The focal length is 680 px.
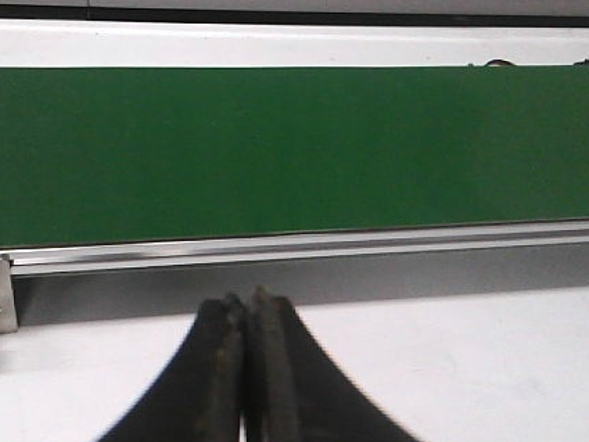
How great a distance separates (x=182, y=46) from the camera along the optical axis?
0.58 m

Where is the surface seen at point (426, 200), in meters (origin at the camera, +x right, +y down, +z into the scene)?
(0.077, -0.012, 0.407)

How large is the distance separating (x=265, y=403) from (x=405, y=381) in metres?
0.33

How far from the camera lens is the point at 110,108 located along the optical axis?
0.41 m

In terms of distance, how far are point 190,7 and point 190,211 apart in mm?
304

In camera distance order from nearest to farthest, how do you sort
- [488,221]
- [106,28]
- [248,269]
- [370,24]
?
[488,221] → [248,269] → [106,28] → [370,24]

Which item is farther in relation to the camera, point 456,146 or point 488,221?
point 456,146

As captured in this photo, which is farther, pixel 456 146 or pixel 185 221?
pixel 456 146

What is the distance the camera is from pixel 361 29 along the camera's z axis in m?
0.64

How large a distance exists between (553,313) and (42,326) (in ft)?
1.05

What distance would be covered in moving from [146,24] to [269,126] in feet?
0.77

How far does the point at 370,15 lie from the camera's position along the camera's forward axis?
652 mm

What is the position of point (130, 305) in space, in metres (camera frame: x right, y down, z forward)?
(-0.099, 0.051, 0.407)

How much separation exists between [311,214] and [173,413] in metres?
0.31

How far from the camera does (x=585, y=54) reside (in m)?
0.67

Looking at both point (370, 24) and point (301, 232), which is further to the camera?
point (370, 24)

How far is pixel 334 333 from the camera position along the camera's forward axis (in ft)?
1.38

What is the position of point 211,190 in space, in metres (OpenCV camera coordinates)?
(-0.047, -0.017, 0.384)

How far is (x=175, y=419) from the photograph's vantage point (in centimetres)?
7.9

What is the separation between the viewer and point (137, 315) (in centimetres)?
40.3

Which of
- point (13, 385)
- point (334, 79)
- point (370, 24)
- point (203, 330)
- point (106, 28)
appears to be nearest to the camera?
point (203, 330)

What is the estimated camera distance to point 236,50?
589 millimetres

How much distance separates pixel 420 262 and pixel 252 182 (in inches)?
5.55
